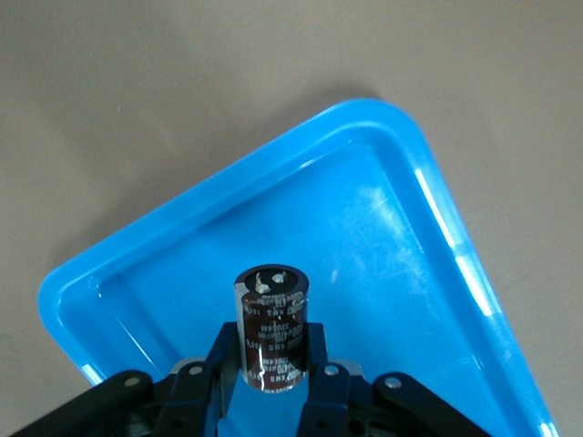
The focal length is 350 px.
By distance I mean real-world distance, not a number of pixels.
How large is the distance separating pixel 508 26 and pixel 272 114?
13.8 cm

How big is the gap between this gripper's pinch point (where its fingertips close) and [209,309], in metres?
0.099

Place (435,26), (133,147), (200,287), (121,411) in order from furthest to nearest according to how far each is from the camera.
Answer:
(200,287)
(133,147)
(435,26)
(121,411)

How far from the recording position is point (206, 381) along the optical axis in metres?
0.111

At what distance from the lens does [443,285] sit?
0.755 ft

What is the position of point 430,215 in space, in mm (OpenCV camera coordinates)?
(75, -4, 194)

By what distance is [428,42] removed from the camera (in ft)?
0.640

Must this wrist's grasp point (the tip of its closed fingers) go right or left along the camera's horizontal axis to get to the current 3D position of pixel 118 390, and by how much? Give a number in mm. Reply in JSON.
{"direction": "left", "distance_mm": 42}

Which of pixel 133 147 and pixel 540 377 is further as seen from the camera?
pixel 540 377

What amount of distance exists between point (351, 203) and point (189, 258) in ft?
0.373

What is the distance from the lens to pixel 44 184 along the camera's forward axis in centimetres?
23.2

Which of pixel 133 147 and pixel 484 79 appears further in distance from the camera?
pixel 133 147

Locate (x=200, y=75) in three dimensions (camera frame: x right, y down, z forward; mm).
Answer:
(-55, -87, 207)

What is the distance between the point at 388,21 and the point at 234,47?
3.44 inches

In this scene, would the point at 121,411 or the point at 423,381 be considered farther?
the point at 423,381

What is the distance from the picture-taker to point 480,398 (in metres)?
0.259

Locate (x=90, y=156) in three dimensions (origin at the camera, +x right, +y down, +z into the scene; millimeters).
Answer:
(-131, -43, 225)

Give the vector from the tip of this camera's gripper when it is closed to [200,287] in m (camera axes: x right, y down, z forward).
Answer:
(-0.055, -0.017, 0.081)

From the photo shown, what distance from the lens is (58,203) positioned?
0.772 feet

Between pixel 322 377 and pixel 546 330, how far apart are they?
0.693ft

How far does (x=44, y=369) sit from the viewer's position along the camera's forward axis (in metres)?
0.277

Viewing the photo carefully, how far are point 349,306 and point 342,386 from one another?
0.443 feet

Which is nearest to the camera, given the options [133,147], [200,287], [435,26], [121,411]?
[121,411]

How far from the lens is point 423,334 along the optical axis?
24.6cm

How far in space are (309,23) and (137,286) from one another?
204mm

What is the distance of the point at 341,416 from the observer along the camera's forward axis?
0.290 ft

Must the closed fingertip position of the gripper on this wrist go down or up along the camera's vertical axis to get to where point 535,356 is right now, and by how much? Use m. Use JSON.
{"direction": "down", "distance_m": 0.033}
